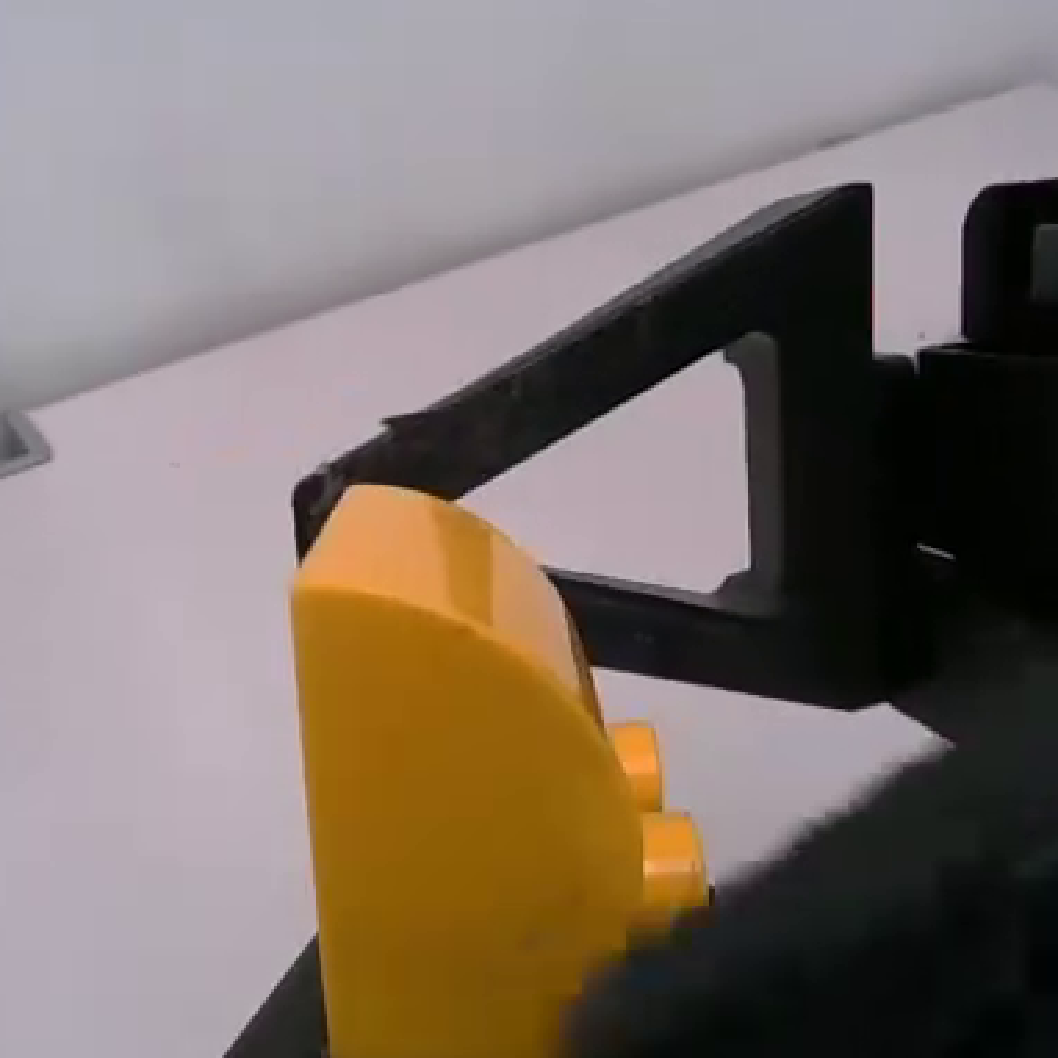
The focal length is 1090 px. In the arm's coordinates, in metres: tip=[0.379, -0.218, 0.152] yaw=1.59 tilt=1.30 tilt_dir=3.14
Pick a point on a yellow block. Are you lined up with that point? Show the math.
Yellow block: at (452, 857)
Where the gripper would land if lowered vertically: (522, 953)
Error right in the picture ≈ -0.007 m
Error up in the picture ≈ -0.013 m (measured in the arm's xy plane; from this camera angle, the point appears above the landing spot)
Picture right, in the arm's axes = (cos(yaw), sin(yaw)) = (cos(1.59), sin(1.59)) = (-0.019, 1.000)
Picture up, in the arm's axes = (-sin(yaw), cos(yaw)) = (-1.000, -0.019)
Move = error right * picture right + error up * picture up = -0.007 * (-0.019, 1.000) + (-0.013) * (-1.000, -0.019) = (0.013, -0.007) m
Goal = tip + move = (0.379, -0.218) + (0.013, -0.007) = (0.392, -0.225) m
Length of the move = sqrt(0.013^2 + (-0.007)^2) = 0.015 m
Lined up (within 0.02 m)? 0.015 < 0.02, so yes
